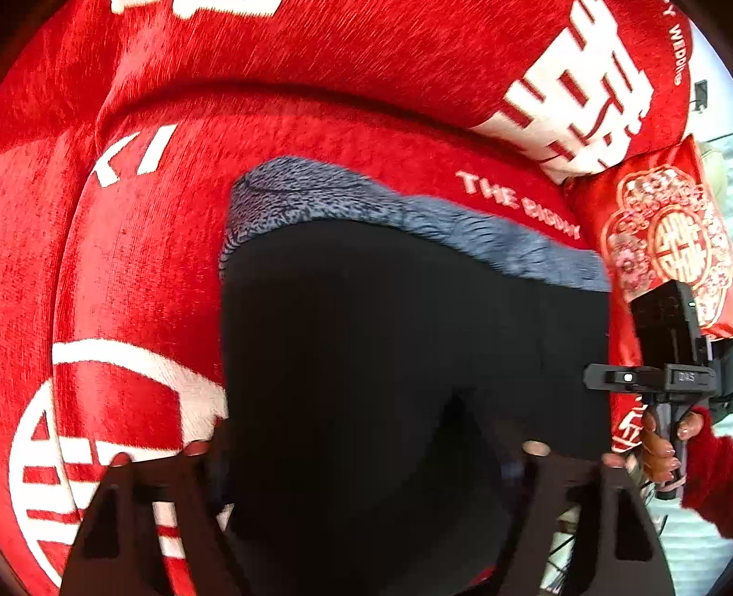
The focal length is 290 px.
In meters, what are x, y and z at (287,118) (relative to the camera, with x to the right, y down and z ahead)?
(-0.061, -0.141, 0.189)

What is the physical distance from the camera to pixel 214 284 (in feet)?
0.476

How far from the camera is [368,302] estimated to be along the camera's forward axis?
123mm

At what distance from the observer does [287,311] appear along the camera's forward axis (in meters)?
0.112

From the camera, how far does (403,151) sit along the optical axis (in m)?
0.227

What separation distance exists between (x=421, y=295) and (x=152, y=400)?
0.487 ft

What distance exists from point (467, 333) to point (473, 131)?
0.847 feet

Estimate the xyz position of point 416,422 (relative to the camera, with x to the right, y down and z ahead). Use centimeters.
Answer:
(2.1, 5.1, 11.1)

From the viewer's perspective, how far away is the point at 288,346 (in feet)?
0.351

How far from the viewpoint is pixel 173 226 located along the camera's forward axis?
0.142 meters

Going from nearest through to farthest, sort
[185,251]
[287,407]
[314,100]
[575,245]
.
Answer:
[287,407]
[185,251]
[314,100]
[575,245]

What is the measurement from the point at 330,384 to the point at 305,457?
30mm

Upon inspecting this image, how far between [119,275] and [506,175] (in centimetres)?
37.8

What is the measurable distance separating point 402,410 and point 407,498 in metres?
0.038

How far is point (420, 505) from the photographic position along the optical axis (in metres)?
0.097

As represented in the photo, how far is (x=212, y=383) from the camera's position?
0.427 feet

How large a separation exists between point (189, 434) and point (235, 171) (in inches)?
6.32

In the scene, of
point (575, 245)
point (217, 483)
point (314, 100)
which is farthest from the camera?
point (575, 245)

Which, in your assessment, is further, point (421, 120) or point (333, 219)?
point (421, 120)

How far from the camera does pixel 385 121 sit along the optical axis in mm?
228

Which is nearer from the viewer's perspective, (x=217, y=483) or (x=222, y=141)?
(x=217, y=483)

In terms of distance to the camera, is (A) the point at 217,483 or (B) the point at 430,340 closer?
(A) the point at 217,483

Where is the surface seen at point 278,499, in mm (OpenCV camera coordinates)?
(-32, 72, 83)
